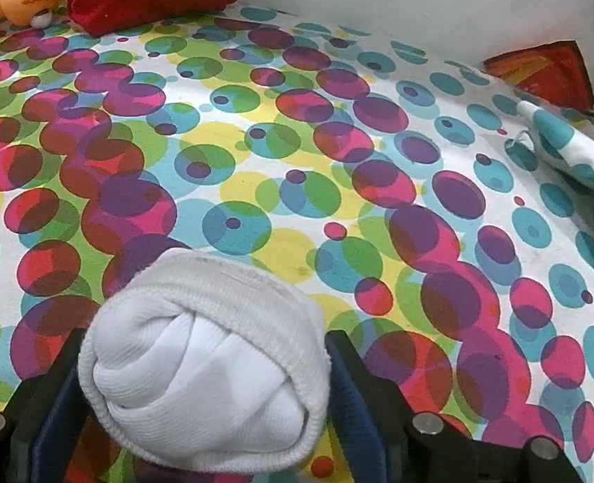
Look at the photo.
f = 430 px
> So how far away from us is the spot at (38,215) in this picture?
~13.9 centimeters.
> So how far away from us is the spot at (424,101) in this picture?
~22.5 centimeters.
> So how far away from us is the soft rolled sock @ (206,371) in this picture?
~8.2 centimeters.
> So how far away from us is the spot at (313,224) in this picture?
~15.9 centimeters.
> So how far away from us is the spot at (569,285) in this picture?
~16.4 centimeters.
